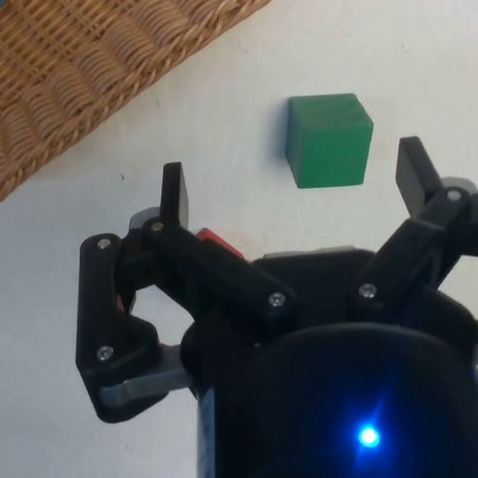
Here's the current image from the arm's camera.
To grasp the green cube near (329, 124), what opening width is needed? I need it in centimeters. 6.1 centimeters
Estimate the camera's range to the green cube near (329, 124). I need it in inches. 16.2 inches
